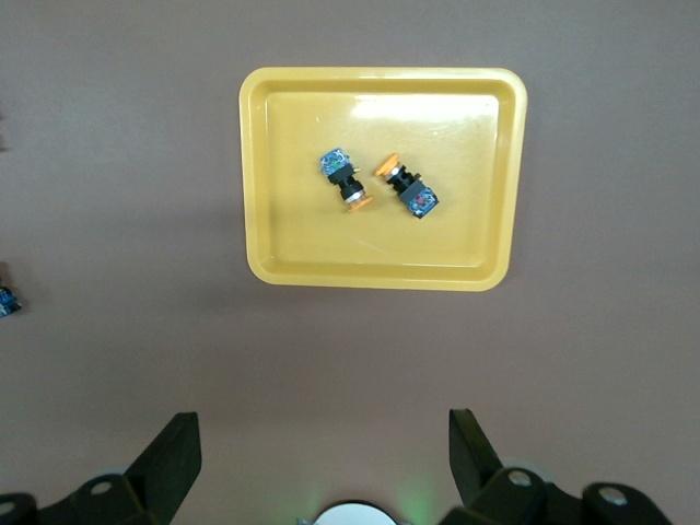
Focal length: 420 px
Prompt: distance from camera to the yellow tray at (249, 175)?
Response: 20.6 inches

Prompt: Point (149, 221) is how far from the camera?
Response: 22.7 inches

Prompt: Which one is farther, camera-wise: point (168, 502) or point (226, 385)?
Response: point (226, 385)

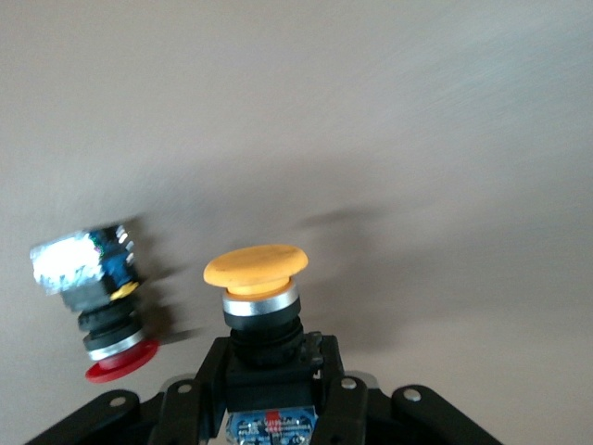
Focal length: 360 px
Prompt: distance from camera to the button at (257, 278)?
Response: 4.7 inches

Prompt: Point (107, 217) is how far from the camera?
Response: 7.8 inches

